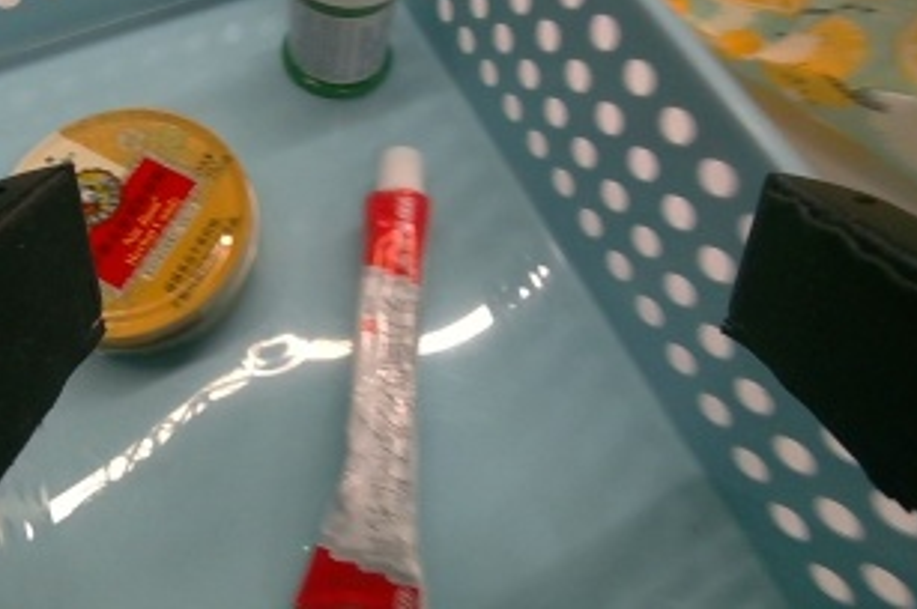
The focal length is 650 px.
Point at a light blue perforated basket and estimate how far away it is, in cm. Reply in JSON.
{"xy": [637, 482], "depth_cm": 17.8}
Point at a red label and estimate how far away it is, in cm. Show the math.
Pixel: (126, 234)
Edges: (118, 209), (157, 237)
Apparent size = sqrt((157 - 118)^2 + (237 - 209)^2) = 48 px
True size ≈ 1.4 cm
Distance from the camera = focal length * true size / apparent size = 650 * 1.4 / 48 = 19.0 cm
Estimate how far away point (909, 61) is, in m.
0.203
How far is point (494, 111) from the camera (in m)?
0.215
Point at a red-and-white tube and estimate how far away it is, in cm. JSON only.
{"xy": [362, 574], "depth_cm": 14.8}
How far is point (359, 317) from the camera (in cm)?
17.2
